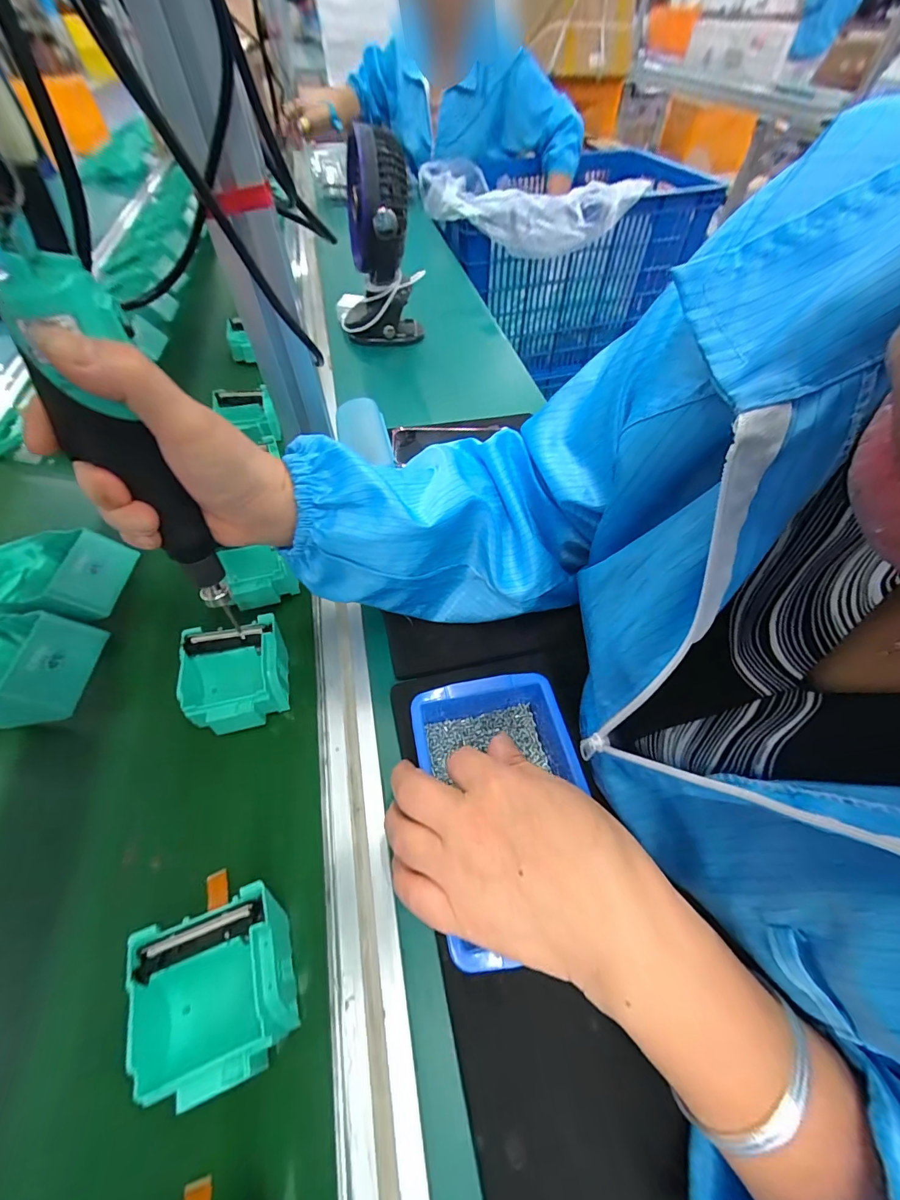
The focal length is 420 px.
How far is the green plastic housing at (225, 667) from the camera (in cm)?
33.8
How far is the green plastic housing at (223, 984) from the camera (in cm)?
23.2
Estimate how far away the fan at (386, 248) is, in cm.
60.9
